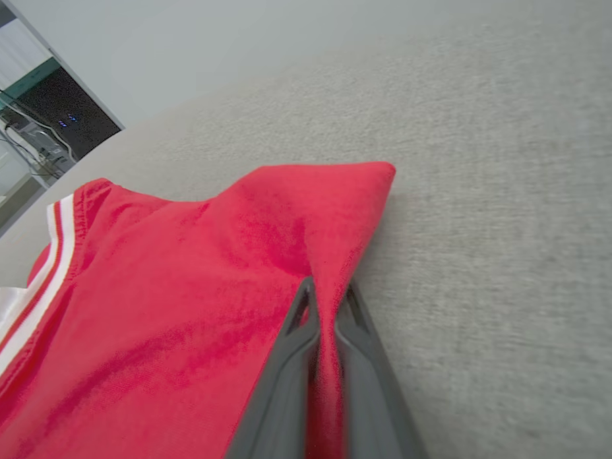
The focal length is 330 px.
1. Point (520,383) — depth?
7.4 centimeters.
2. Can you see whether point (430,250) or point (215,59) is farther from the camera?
Point (215,59).
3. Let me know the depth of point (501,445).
6.8 centimeters.
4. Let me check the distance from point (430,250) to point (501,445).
5.8 centimeters.
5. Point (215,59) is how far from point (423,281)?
76.2 centimeters.
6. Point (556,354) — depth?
7.4 centimeters.
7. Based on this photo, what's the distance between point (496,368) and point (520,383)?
0.6 centimeters.
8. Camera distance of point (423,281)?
10.2 centimeters.
